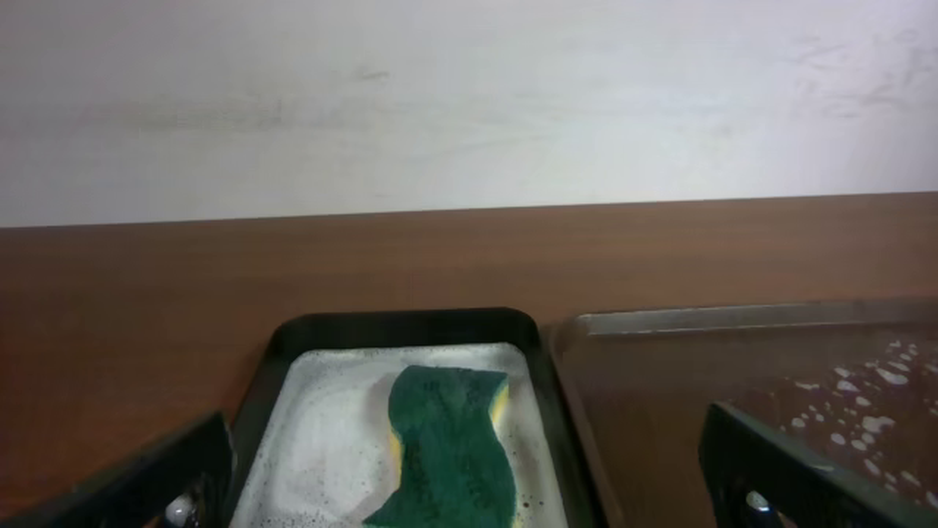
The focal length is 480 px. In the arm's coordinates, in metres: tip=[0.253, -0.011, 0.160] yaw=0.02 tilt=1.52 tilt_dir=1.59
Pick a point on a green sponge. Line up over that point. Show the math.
Green sponge: at (455, 493)
Where the gripper would land: below the picture
Error right in the picture ≈ -0.005 m
Error up in the picture ≈ 0.081 m
Picture right, in the arm's axes = (cos(yaw), sin(yaw)) = (cos(0.02), sin(0.02)) = (1.000, 0.020)
Picture up, in the arm's axes = (-sin(yaw), cos(yaw)) = (-0.020, 1.000)
Move = error right · picture right + error up · picture up = -0.005 · (1.000, 0.020) + 0.081 · (-0.020, 1.000) = (-0.007, 0.081) m
Target = tip + move = (0.253, -0.011) + (-0.007, 0.081) = (0.246, 0.070) m
Distance to move = √((-0.007)² + 0.081²) = 0.081 m
Already lined up (within 0.02 m)? 0.081 ≥ 0.02, so no
